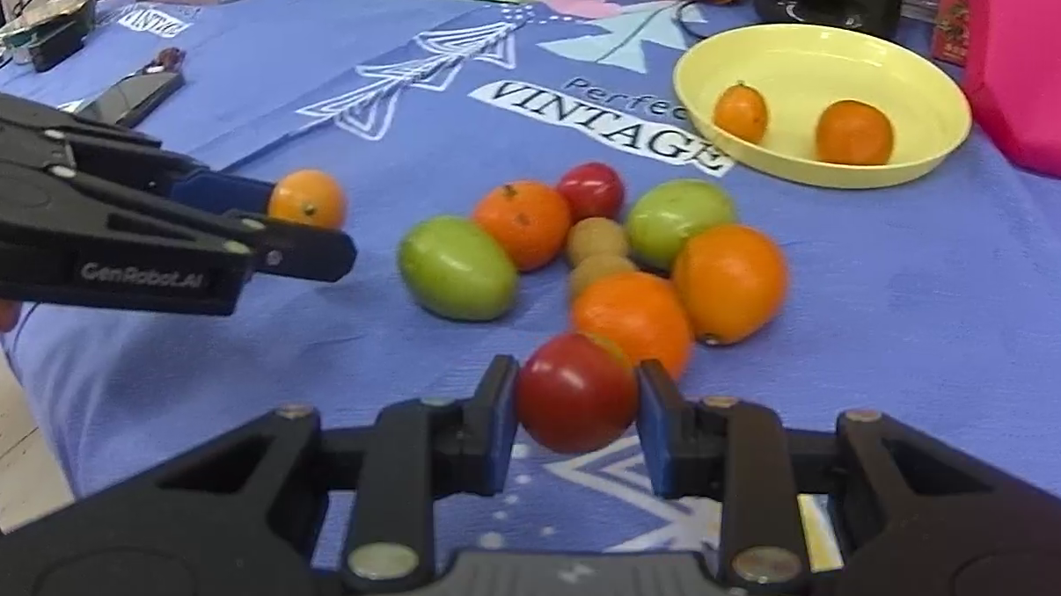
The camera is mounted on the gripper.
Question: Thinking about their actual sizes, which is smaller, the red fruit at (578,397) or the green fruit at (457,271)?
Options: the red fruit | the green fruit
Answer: the red fruit

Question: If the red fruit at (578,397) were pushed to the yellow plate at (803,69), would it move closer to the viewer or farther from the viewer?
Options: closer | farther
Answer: farther

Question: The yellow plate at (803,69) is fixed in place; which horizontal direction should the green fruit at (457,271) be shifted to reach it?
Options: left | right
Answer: right

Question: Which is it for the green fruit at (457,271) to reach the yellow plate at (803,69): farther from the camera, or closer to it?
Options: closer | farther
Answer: farther

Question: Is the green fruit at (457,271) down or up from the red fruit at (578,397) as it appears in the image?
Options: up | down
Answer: up

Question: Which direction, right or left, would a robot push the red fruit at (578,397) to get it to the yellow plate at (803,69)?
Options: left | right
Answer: right

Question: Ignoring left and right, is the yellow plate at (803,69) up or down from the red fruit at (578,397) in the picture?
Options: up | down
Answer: up

